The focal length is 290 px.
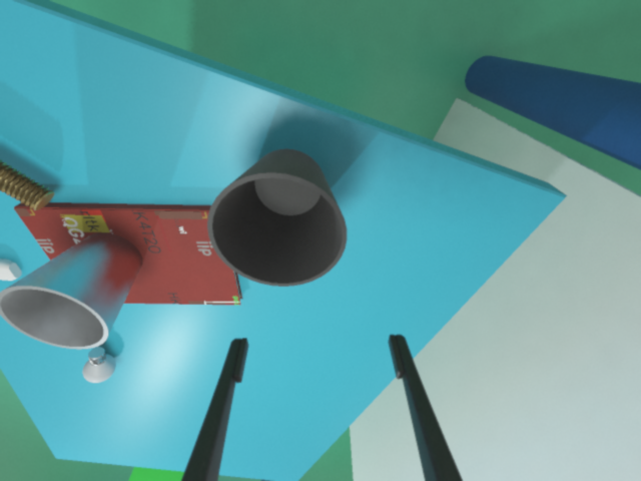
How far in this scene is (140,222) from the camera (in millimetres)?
254

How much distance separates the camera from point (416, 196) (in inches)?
9.78

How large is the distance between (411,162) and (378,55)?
65.3 centimetres

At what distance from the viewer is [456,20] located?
69.2 cm

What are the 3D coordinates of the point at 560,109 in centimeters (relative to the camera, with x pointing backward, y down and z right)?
(-45.9, -20.8, 38.1)

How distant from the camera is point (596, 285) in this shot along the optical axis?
35.6 centimetres

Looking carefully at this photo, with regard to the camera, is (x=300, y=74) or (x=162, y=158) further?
(x=300, y=74)

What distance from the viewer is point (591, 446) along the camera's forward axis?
12.60 inches

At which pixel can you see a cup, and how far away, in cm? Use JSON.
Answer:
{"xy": [278, 221], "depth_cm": 24.7}

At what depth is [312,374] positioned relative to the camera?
0.423m

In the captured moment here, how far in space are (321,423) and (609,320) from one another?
45.3 cm

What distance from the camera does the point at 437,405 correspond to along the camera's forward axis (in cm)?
56.3

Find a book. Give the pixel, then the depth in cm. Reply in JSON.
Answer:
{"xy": [158, 242], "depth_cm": 26.6}

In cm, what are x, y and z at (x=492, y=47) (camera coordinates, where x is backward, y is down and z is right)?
(-72.4, -48.3, 43.0)

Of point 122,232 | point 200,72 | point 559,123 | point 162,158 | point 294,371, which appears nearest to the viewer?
point 200,72

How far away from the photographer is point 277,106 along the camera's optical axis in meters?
0.206

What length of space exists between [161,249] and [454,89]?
832 mm

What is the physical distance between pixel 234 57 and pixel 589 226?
0.811 meters

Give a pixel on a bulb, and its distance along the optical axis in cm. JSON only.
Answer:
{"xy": [98, 366], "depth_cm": 36.5}

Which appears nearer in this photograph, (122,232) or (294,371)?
(122,232)
